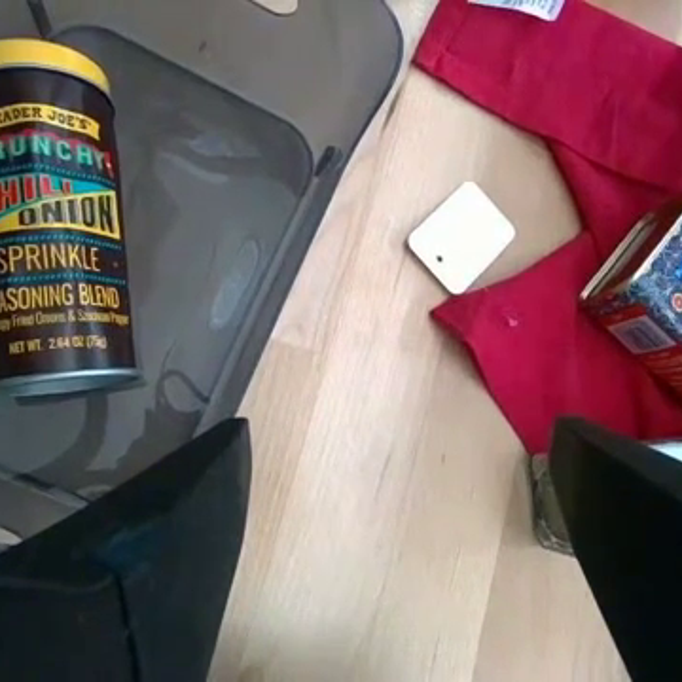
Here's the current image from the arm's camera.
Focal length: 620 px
Operator: Suppose a sound pulse were emitted from the camera. Which would it hit later, the small white tag near (x=459, y=235) or the yellow-labelled jar?
Robot: The small white tag.
Operator: Where should a text box go to avoid covering the yellow-labelled jar, left or right?
Robot: Right.
Operator: With the camera held level facing south, which way from centre lies the red cloth near (x=628, y=131), east or west?
Robot: West.
Operator: If two balls were rolled at equal speed straight from the camera, one to the yellow-labelled jar and one to the small white tag near (x=459, y=235), which object would be hit first, the small white tag near (x=459, y=235) or the yellow-labelled jar?
Robot: The yellow-labelled jar.
Operator: Splitting the photo into two halves along a vertical line through the gripper, is the yellow-labelled jar missing from the left or right part?
Robot: Right.
Operator: Is the right half of the image free of the part of the red cloth near (x=628, y=131)?
Robot: No.
